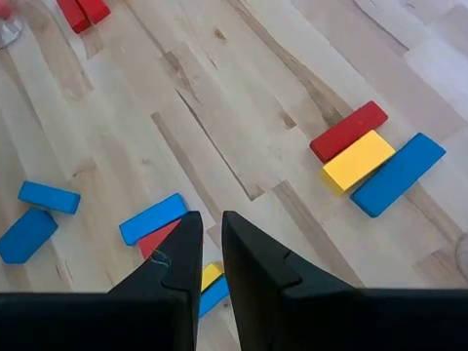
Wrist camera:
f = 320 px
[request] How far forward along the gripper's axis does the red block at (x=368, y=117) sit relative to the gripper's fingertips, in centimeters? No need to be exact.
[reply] 22
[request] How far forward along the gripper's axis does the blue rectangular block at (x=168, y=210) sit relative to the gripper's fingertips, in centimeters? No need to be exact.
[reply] 21
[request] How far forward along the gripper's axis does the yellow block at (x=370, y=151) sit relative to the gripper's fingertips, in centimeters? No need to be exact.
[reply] 19
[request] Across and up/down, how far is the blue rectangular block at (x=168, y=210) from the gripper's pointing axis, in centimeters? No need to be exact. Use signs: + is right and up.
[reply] (-3, -10)
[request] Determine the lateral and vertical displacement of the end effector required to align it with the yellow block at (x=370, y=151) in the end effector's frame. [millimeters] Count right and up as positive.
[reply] (+159, -29)
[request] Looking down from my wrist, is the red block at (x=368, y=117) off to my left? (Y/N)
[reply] N
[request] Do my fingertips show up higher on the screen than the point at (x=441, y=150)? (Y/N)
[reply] N
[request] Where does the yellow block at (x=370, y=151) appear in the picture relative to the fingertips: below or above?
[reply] above
